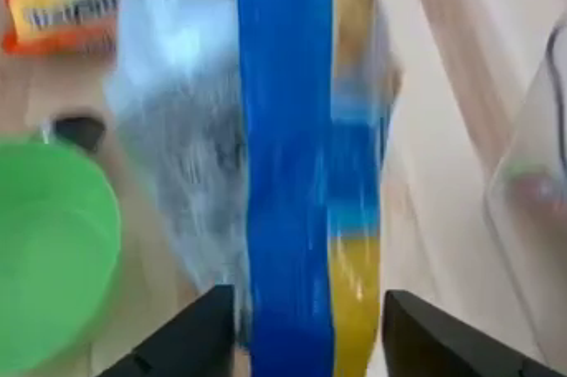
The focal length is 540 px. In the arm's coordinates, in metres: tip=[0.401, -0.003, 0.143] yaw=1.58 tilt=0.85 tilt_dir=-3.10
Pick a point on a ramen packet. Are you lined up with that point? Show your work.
Ramen packet: at (252, 85)
Spot straight below the gripper: (313, 308)
Gap right in the image ≈ -0.011 m
Gap up in the image ≈ 0.025 m
Image right, in the arm's axes = (cos(yaw), sin(yaw)) = (cos(1.58), sin(1.58)) = (-0.009, 1.000)
Image up, in the arm's axes = (-sin(yaw), cos(yaw)) = (-1.000, -0.009)
Move = gap right * image right + gap up * image up = -0.011 * (-0.009, 1.000) + 0.025 * (-1.000, -0.009) = (-0.025, -0.011) m
New position = tip + move = (0.401, -0.003) + (-0.025, -0.011) = (0.376, -0.014) m
Distance to move = sqrt((-0.025)^2 + (-0.011)^2) = 0.027 m
Lined up (within 0.02 m)? 0.027 >= 0.02, so no
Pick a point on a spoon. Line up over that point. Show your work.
Spoon: at (80, 128)
Spot straight below the gripper: (313, 308)
Gap right in the image ≈ -0.114 m
Gap up in the image ≈ 0.145 m
Image right, in the arm's axes = (cos(yaw), sin(yaw)) = (cos(1.58), sin(1.58)) = (-0.009, 1.000)
Image up, in the arm's axes = (-sin(yaw), cos(yaw)) = (-1.000, -0.009)
Move = gap right * image right + gap up * image up = -0.114 * (-0.009, 1.000) + 0.145 * (-1.000, -0.009) = (-0.144, -0.115) m
New position = tip + move = (0.401, -0.003) + (-0.144, -0.115) = (0.257, -0.118) m
Distance to move = sqrt((-0.144)^2 + (-0.115)^2) = 0.184 m
Lined up already (within 0.02 m)? 0.184 >= 0.02, so no
